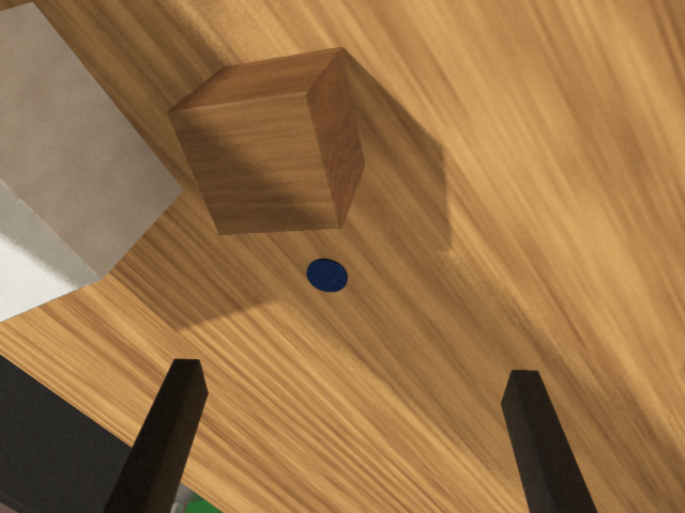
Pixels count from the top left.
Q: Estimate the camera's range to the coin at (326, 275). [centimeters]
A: 25.5 cm.
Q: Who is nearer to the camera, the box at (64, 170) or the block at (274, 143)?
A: The block is nearer.
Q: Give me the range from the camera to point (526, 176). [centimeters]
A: Close to 20.1 cm.
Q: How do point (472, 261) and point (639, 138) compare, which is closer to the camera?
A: It's point (639, 138).
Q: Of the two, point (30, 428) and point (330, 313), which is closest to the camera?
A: Point (330, 313) sits closer.
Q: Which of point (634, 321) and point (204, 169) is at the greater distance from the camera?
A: Point (634, 321) is farther.
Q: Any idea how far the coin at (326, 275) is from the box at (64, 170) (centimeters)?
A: Roughly 12.8 cm.
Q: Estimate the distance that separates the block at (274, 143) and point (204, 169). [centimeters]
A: That's roughly 3.0 cm.
